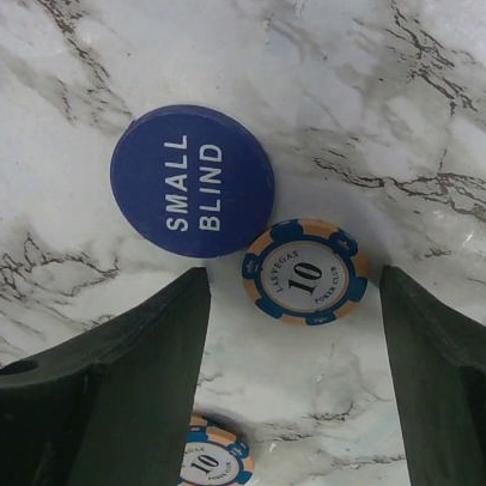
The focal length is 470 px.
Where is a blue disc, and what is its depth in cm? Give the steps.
Location: (193, 176)
Endpoints: (113, 154), (272, 207)
Span in the image = √((272 − 113)² + (207 − 154)²) = 168 px
Physical span ≈ 4.8 cm
Distance = focal length × physical span / span in the image = 470 × 4.8 / 168 = 13.4 cm
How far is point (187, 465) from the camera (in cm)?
18.9
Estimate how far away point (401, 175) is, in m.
0.135
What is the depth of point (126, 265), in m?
0.154
